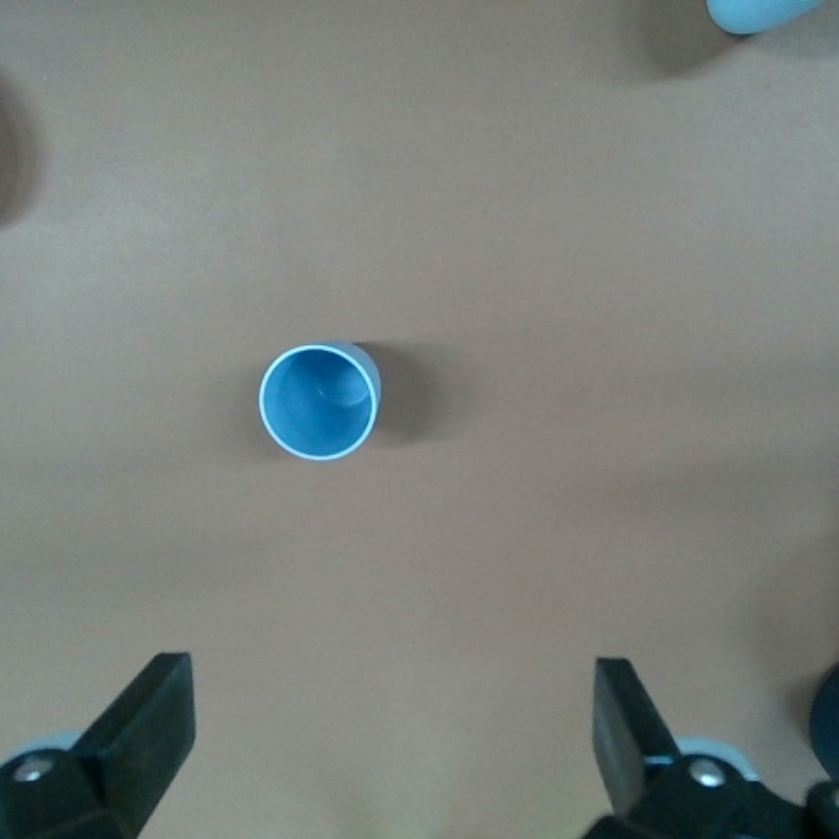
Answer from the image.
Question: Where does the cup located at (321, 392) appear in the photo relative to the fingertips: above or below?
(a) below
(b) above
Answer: b

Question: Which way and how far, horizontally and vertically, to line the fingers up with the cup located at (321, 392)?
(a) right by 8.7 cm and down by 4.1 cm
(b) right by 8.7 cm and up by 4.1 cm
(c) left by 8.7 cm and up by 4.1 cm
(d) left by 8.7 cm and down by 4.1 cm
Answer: c

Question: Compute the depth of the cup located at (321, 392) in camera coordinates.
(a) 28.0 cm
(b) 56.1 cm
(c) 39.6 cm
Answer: b

